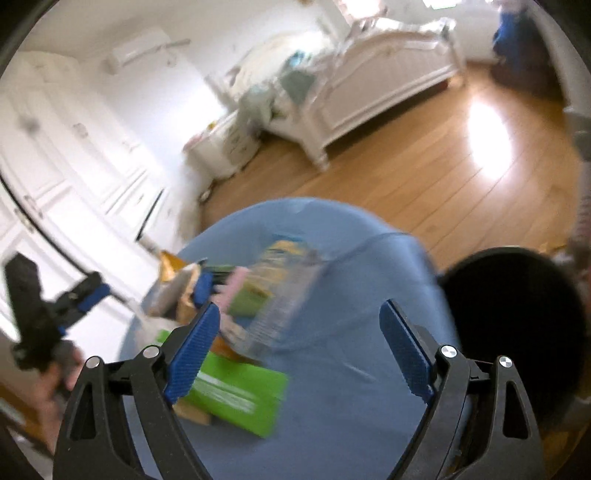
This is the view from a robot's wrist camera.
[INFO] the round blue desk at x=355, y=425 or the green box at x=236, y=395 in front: The round blue desk
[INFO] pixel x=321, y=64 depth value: 1.036 metres
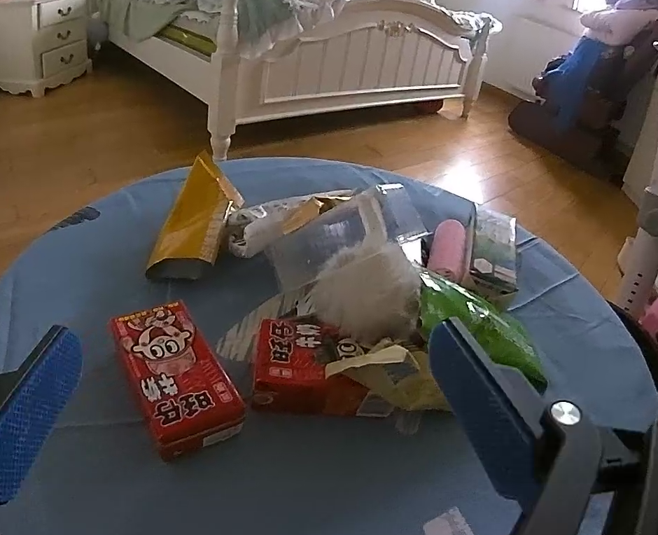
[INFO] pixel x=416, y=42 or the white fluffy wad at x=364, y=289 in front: The white fluffy wad at x=364, y=289
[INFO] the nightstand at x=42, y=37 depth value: 1.716 metres
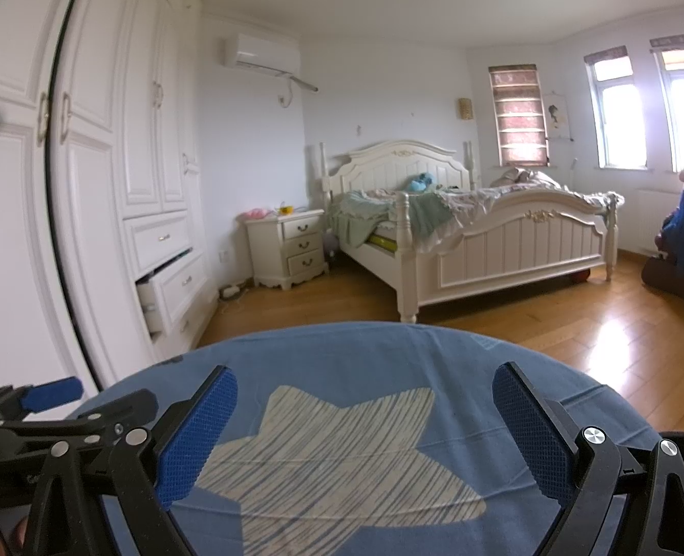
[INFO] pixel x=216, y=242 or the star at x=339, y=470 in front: The star at x=339, y=470
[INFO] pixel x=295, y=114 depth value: 3.018 metres
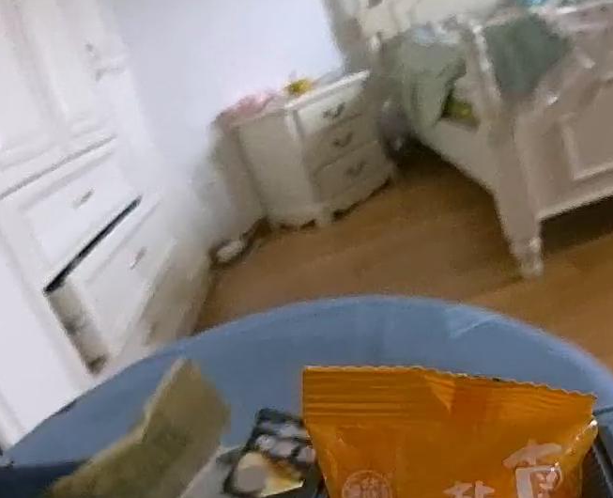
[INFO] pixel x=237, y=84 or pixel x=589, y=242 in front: Pixel x=589, y=242
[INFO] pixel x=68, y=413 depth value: 0.511 metres
